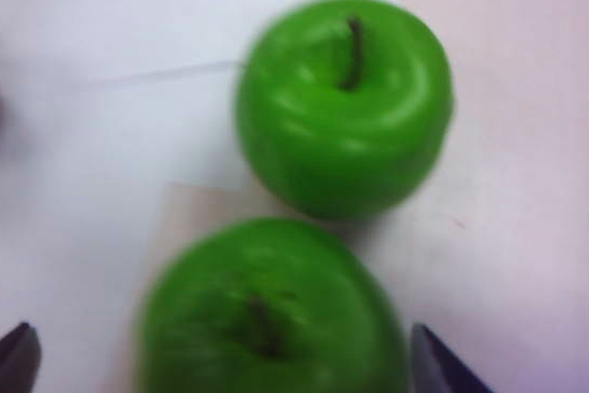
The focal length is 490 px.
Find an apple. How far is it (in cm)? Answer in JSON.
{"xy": [343, 97], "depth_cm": 15.6}
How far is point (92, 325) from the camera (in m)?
0.186
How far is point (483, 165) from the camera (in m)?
0.221
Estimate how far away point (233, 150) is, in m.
0.221
